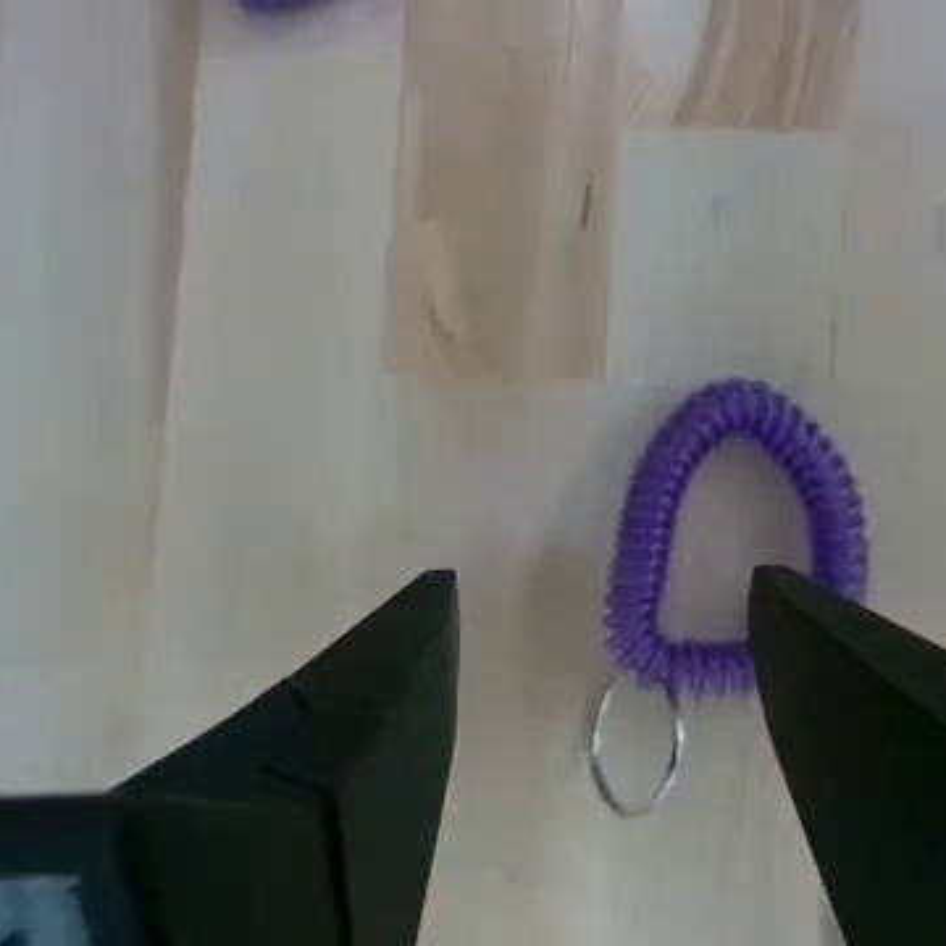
Is the purple spring keychain at (737, 547) found on the right side of the jaws from the camera's view? Answer yes or no.

Yes

how far ahead of the gripper tips is the purple spring keychain at (737, 547) along its axis
Use metres. A rough figure will do. Use a full sentence.

Ignoring sideways offset, the purple spring keychain at (737, 547) is ahead of the fingertips along the gripper's axis by 0.05 m.

